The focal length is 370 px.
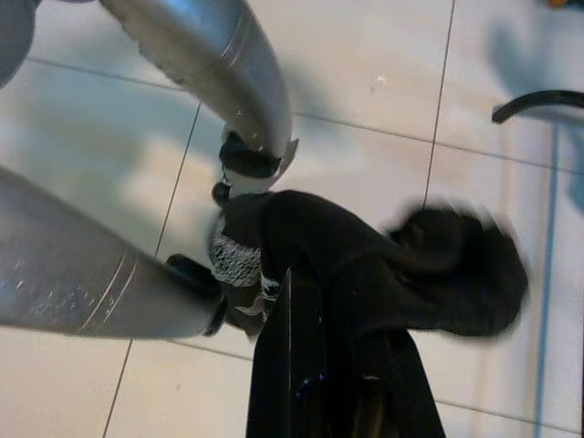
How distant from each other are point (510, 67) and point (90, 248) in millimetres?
943

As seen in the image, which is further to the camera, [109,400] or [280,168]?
[109,400]

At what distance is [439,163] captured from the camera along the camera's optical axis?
2.615 feet

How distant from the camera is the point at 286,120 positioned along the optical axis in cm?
43.9

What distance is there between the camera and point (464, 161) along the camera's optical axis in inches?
31.43

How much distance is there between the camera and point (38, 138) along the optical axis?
864 millimetres

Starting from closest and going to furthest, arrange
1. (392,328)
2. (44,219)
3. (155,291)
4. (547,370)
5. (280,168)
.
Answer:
(392,328)
(44,219)
(155,291)
(280,168)
(547,370)

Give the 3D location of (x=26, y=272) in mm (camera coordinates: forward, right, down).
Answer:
(223, -159, 34)

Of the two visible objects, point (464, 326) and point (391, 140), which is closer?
point (464, 326)

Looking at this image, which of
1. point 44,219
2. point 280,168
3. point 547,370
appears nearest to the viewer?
point 44,219

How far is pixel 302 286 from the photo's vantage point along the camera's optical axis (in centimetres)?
8.3

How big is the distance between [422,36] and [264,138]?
0.653 metres

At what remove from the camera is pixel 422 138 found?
2.667 feet

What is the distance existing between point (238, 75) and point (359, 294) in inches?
11.96

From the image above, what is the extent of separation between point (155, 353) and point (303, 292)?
0.741 m

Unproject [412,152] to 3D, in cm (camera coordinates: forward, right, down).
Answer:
(80.5, 26.2, -13.5)

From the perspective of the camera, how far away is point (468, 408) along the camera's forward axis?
2.216 feet

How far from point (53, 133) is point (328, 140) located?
2.087 ft

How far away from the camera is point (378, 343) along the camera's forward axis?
0.070m

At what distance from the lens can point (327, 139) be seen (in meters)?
0.818

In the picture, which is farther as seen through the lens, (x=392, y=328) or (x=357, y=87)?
(x=357, y=87)

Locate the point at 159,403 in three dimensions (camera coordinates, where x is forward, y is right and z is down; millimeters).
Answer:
(703, -251, 357)

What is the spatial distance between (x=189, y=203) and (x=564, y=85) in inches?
34.42
